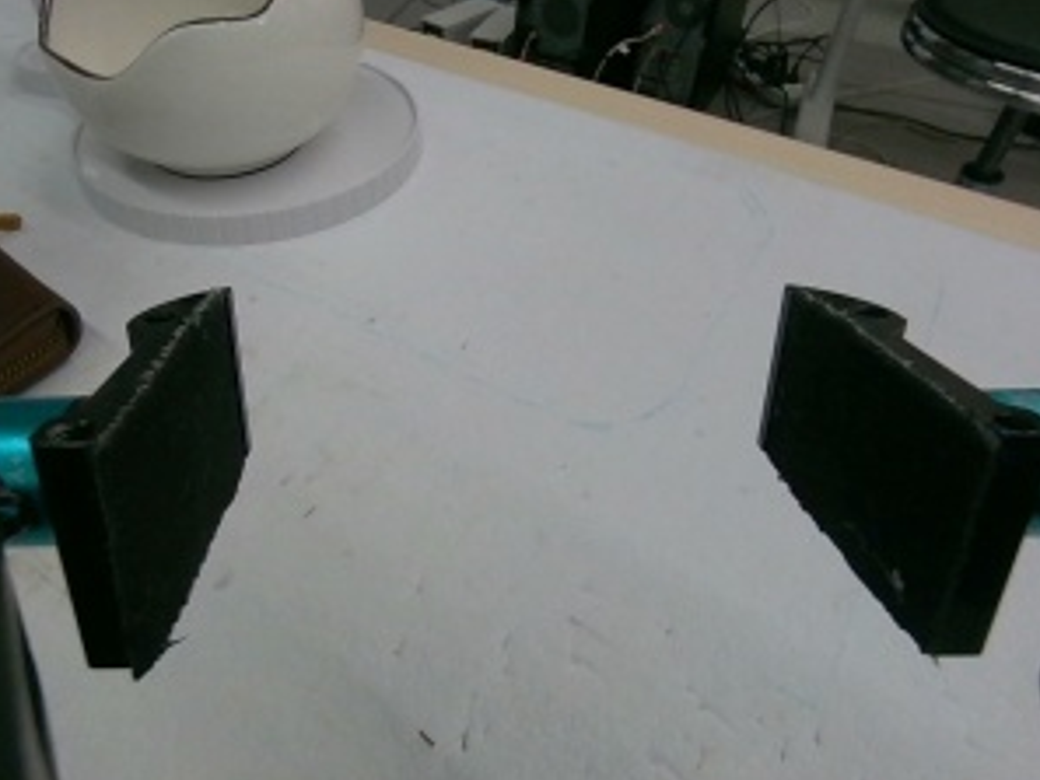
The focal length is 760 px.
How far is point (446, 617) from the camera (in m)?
0.210
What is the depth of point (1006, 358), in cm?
28.1
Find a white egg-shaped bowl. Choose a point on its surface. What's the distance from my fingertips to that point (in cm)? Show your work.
Where the fingertips would meet: at (504, 435), depth ≈ 11.2 cm
White egg-shaped bowl: at (204, 47), depth ≈ 27.4 cm
Forward = object depth - fingertip depth = 27.4 - 11.2 = 16.2 cm
Right of the fingertips ≈ -9.5 cm
Down from the fingertips ≈ -12.9 cm
Total distance = √(forward² + right² + down²) = √(16.2² + (-9.5)² + (-12.9)²) = 22.8 cm
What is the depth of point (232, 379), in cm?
11.0
